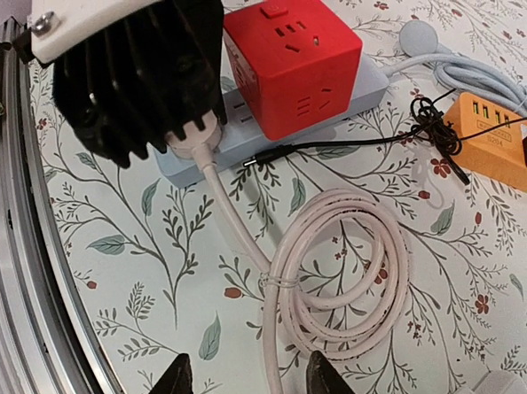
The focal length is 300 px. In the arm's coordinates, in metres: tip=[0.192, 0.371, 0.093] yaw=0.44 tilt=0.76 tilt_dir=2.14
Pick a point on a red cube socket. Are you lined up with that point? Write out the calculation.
Red cube socket: at (293, 52)
Where the gripper would land if lowered vertically: (262, 344)
Offset right in the image ≈ 0.025 m
Offset up in the image ≈ 0.133 m
Image right, in the arm's axes = (cos(yaw), sin(yaw)) = (cos(0.44), sin(0.44)) = (0.905, 0.426)
Image up, in the arm's axes = (-sin(yaw), cos(yaw)) = (-0.426, 0.905)
Move = offset right · image right + offset up · image up = 0.025 · (0.905, 0.426) + 0.133 · (-0.426, 0.905) = (-0.034, 0.131) m
Goal = tip + move = (0.192, 0.371) + (-0.034, 0.131) = (0.158, 0.502) m
Distance to move = √((-0.034)² + 0.131²) = 0.135 m
Lined up (within 0.02 m)? 0.135 ≥ 0.02, so no
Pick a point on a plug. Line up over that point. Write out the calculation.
Plug: at (494, 154)
Where the gripper would land if lowered vertically: (262, 344)
Offset right in the image ≈ 0.169 m
Offset up in the image ≈ 0.105 m
Image right, in the arm's axes = (cos(yaw), sin(yaw)) = (cos(0.44), sin(0.44)) = (0.905, 0.426)
Image up, in the arm's axes = (-sin(yaw), cos(yaw)) = (-0.426, 0.905)
Move = offset right · image right + offset up · image up = 0.169 · (0.905, 0.426) + 0.105 · (-0.426, 0.905) = (0.108, 0.167) m
Goal = tip + move = (0.192, 0.371) + (0.108, 0.167) = (0.300, 0.538) m
Distance to move = √(0.108² + 0.167²) = 0.199 m
Already lined up (within 0.02 m)? 0.199 ≥ 0.02, so no
